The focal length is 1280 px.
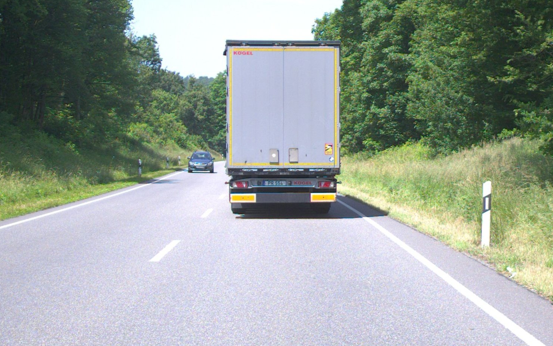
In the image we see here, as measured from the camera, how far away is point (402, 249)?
64.8ft

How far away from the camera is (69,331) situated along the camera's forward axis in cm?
1088

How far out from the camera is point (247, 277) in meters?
15.5

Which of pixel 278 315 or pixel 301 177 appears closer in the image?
pixel 278 315

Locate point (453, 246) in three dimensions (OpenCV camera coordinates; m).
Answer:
(2.82, 1.16, 20.41)

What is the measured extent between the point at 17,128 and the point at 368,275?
5916 centimetres

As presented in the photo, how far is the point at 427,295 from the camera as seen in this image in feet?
44.7

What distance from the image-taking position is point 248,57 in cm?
2763

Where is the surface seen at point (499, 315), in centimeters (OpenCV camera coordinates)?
(207, 132, 1189)

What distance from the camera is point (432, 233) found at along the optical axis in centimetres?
2381

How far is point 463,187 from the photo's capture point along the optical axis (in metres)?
33.2

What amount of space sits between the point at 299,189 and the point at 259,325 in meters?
19.5

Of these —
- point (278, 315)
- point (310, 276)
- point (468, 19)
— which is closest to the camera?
point (278, 315)

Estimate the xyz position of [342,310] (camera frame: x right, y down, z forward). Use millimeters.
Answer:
(631, 1309, 12344)

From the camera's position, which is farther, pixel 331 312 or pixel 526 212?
pixel 526 212

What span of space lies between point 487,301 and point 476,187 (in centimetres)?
1995

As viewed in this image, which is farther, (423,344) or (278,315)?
(278,315)

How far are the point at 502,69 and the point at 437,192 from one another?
1673 cm

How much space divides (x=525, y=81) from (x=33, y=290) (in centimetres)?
3983

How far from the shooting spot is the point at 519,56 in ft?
174

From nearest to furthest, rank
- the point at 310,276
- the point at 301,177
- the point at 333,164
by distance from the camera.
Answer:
the point at 310,276 < the point at 333,164 < the point at 301,177

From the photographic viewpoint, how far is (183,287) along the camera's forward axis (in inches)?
567

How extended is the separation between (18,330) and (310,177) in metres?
20.5
